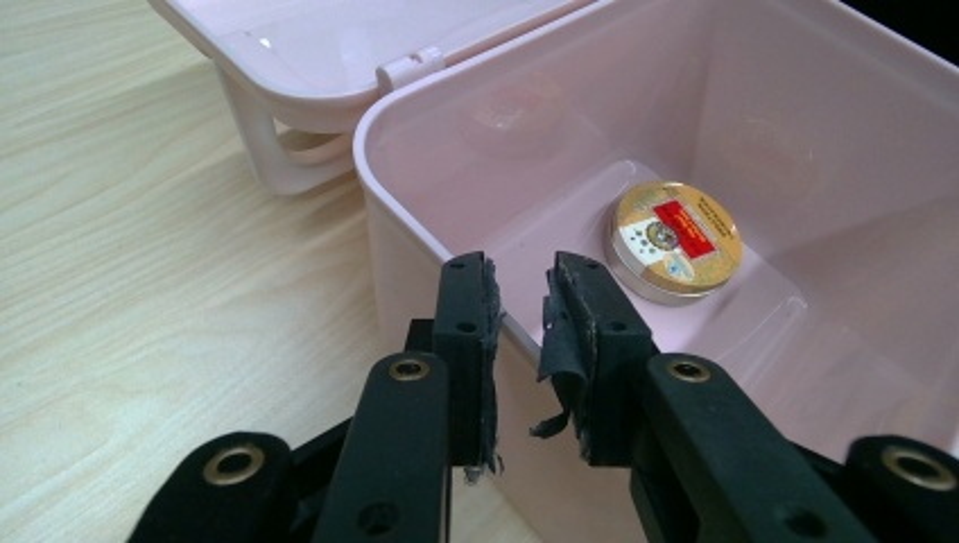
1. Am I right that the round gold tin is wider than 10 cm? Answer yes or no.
no
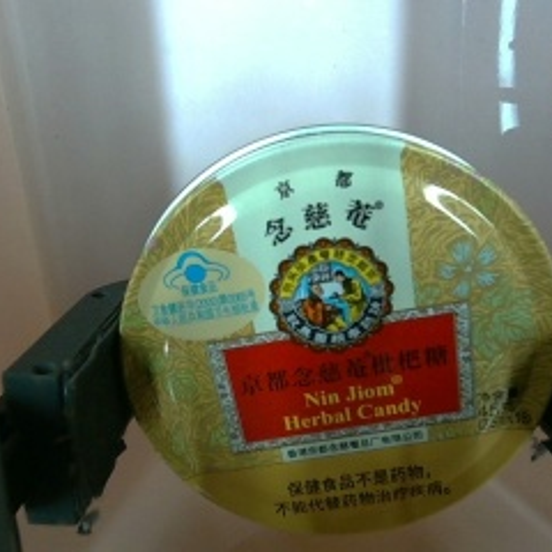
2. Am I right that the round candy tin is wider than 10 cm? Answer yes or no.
no
